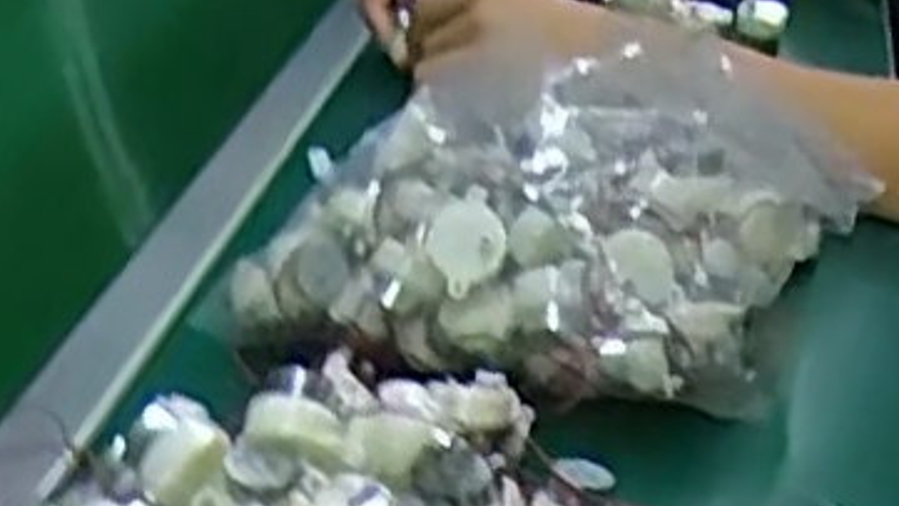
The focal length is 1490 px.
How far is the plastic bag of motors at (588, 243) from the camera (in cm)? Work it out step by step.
Opposite edges: (229, 309), (872, 181)
Real size ≈ 29.7 cm
Size in the image = √((872 - 229)² + (309 - 181)²) = 656 px
Distance from the camera = focal length × real size / size in the image = 1490 × 29.7 / 656 = 67.5 cm
